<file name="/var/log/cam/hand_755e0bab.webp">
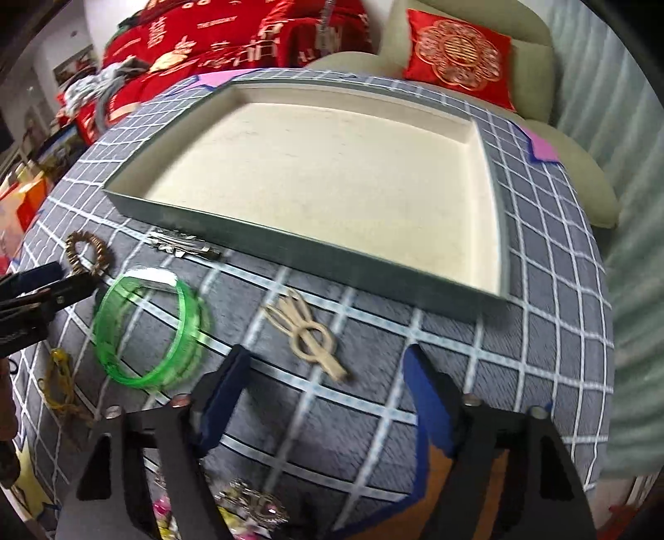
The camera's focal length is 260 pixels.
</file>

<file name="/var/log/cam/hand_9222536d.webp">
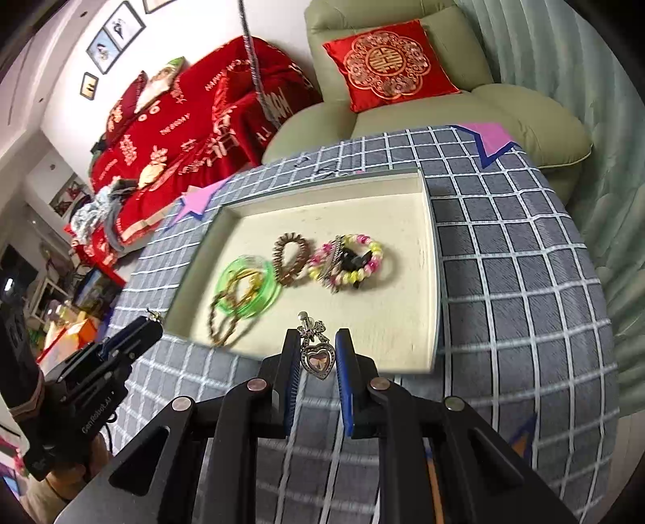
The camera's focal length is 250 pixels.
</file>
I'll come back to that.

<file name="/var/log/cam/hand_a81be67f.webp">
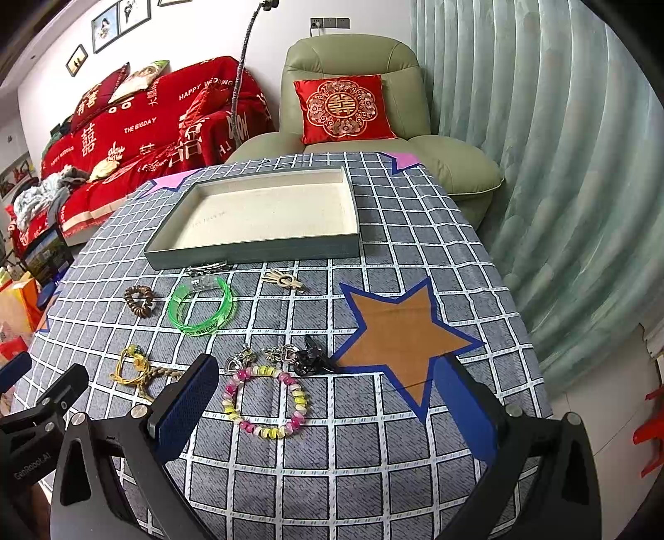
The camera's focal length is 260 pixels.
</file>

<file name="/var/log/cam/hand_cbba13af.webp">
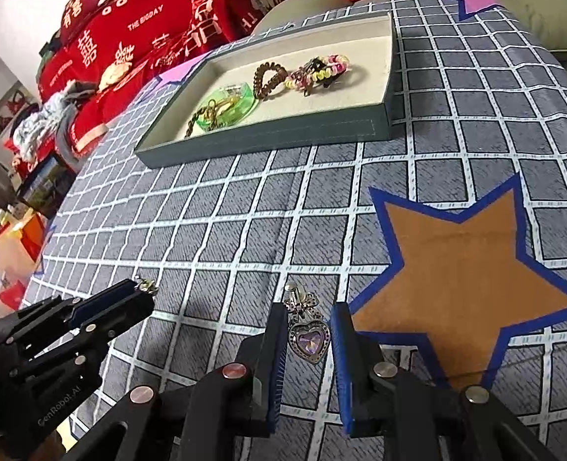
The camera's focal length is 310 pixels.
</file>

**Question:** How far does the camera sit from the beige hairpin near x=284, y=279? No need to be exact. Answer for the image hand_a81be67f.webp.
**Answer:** 11 inches

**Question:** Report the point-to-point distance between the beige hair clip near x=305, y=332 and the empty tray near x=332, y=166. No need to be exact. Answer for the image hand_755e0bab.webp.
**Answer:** 5 inches

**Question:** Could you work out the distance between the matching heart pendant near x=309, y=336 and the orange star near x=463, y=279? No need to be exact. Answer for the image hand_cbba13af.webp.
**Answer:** 4 inches

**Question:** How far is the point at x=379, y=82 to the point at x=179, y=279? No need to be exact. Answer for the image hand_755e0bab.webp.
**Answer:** 15 inches

